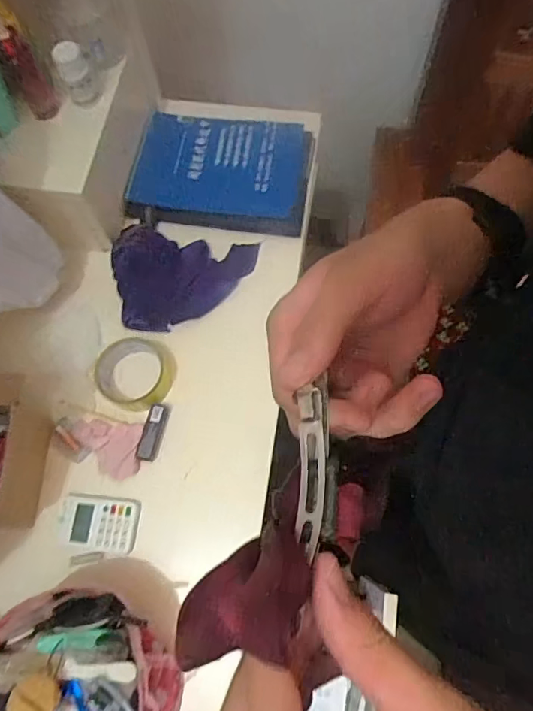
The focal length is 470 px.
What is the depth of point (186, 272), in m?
0.610
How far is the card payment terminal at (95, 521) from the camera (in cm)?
54.0
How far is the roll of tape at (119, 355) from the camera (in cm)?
58.3
